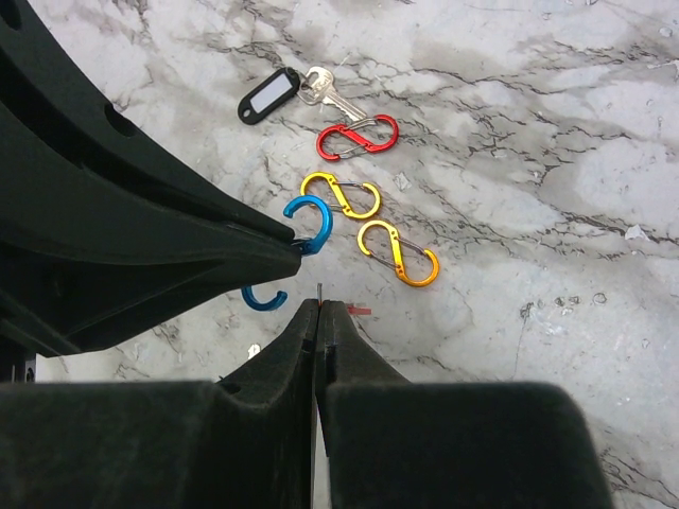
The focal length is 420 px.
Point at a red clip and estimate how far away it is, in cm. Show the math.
Position in the image: (366, 145)
Edges: (316, 148), (398, 128)
Size in pixels = √((398 − 316)² + (148 − 128)²) = 84 px
True size ≈ 5.1 cm
Depth = focal length × true size ÷ size in pixels = 420 × 5.1 ÷ 84 = 25.5 cm
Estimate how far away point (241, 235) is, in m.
0.130
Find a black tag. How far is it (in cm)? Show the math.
Position in the image: (279, 89)
Edges: (240, 119), (297, 73)
Size in pixels = √((297 − 240)² + (119 − 73)²) = 73 px
True size ≈ 4.8 cm
Depth = focal length × true size ÷ size in pixels = 420 × 4.8 ÷ 73 = 27.6 cm
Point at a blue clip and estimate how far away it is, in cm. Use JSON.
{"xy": [310, 246], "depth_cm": 16.2}
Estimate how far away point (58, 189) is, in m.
0.076
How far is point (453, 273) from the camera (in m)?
0.231
